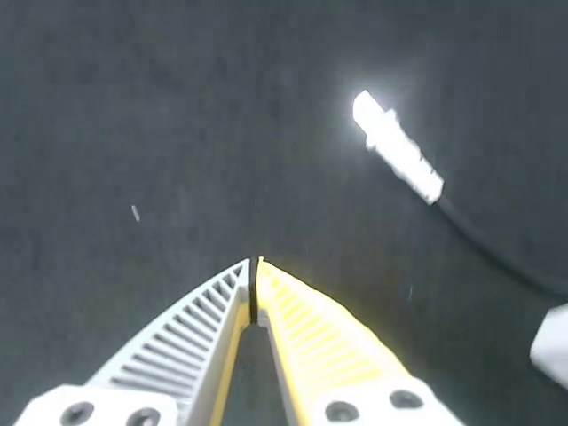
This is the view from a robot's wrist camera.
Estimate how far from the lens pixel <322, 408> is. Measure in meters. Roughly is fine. Approx. 0.07 meters
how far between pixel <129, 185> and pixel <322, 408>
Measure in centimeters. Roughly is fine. Approx. 15 centimeters
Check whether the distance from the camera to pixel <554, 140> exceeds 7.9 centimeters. Yes
